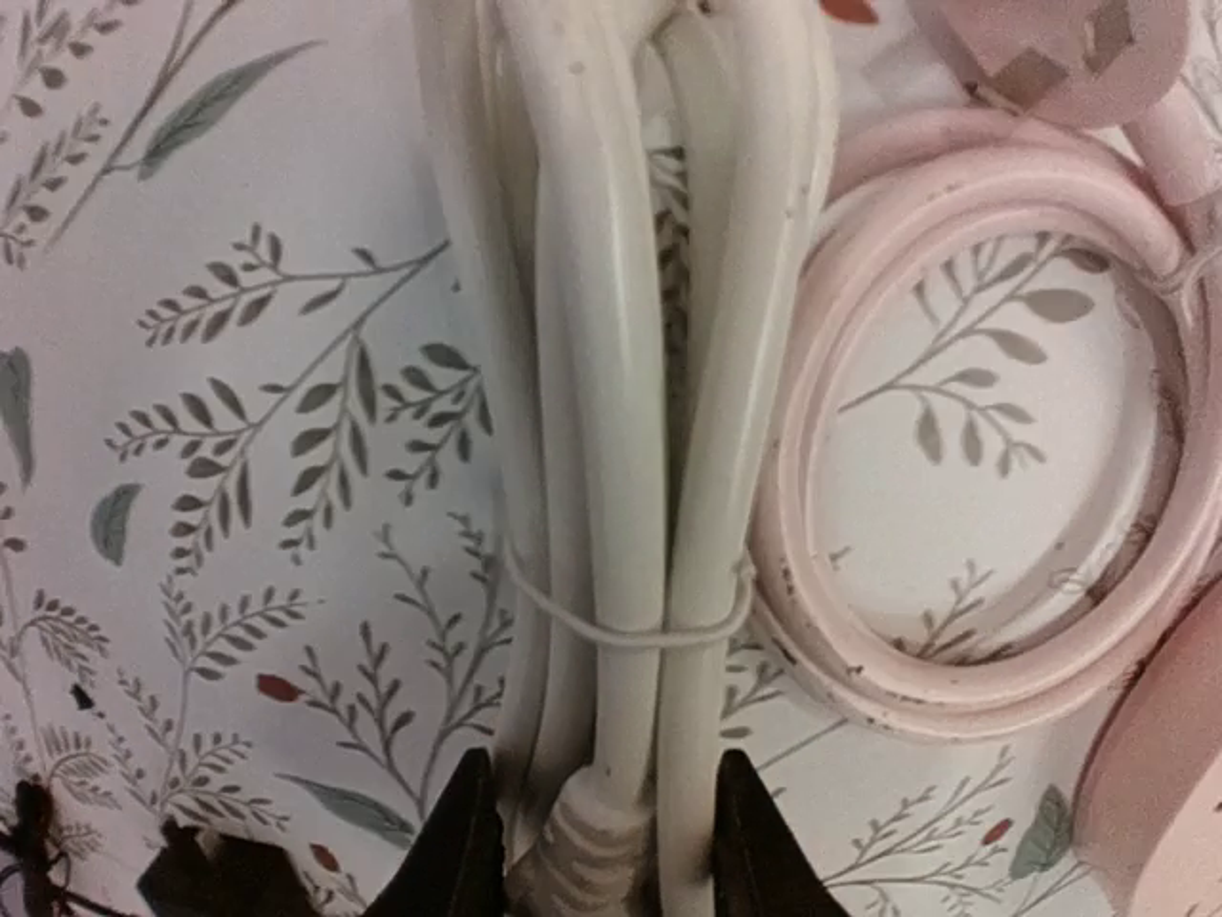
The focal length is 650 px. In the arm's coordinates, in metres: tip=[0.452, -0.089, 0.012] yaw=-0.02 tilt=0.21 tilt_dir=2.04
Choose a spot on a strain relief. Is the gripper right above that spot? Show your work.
Strain relief: at (589, 841)
Spot straight below the gripper: (607, 786)
Gap right in the image ≈ 0.000 m
Gap up in the image ≈ 0.007 m, ignoring height (the point only appears below the landing spot because of the viewpoint)
Image right, in the arm's axes = (cos(yaw), sin(yaw)) = (cos(-0.02), sin(-0.02)) = (1.000, -0.020)
Image up, in the arm's axes = (-sin(yaw), cos(yaw)) = (0.020, 1.000)
Move = gap right * image right + gap up * image up = 0.000 * (1.000, -0.020) + 0.007 * (0.020, 1.000) = (0.000, 0.007) m
New position = tip + move = (0.452, -0.089) + (0.000, 0.007) = (0.452, -0.082) m
Length of the move = sqrt(0.000^2 + 0.007^2) = 0.007 m
Lined up (within 0.02 m)? 0.007 < 0.02, so yes
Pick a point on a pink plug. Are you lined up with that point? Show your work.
Pink plug: at (1068, 39)
Spot straight below the gripper: (607, 786)
Gap right in the image ≈ 0.074 m
Gap up in the image ≈ 0.120 m
Image right, in the arm's axes = (cos(yaw), sin(yaw)) = (cos(-0.02), sin(-0.02)) = (1.000, -0.020)
Image up, in the arm's axes = (-sin(yaw), cos(yaw)) = (0.020, 1.000)
Move = gap right * image right + gap up * image up = 0.074 * (1.000, -0.020) + 0.120 * (0.020, 1.000) = (0.076, 0.119) m
New position = tip + move = (0.452, -0.089) + (0.076, 0.119) = (0.528, 0.030) m
Length of the move = sqrt(0.076^2 + 0.119^2) = 0.141 m
Lined up (within 0.02 m)? 0.141 >= 0.02, so no
